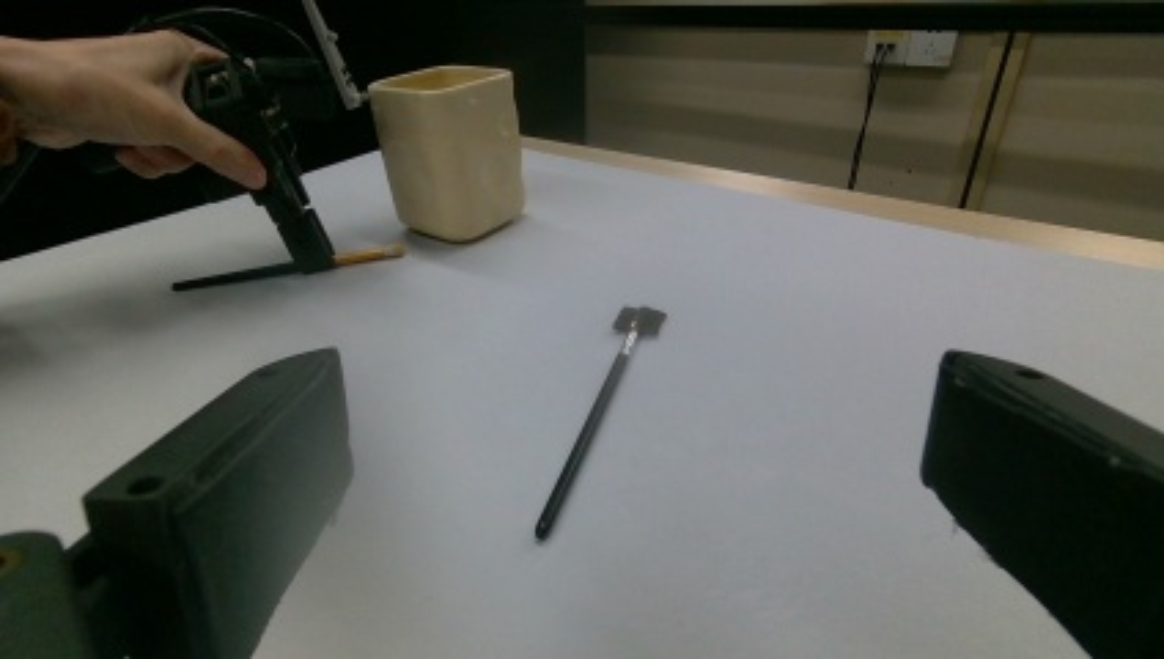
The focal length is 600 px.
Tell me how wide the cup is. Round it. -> 10 cm
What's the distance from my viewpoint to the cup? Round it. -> 39 cm
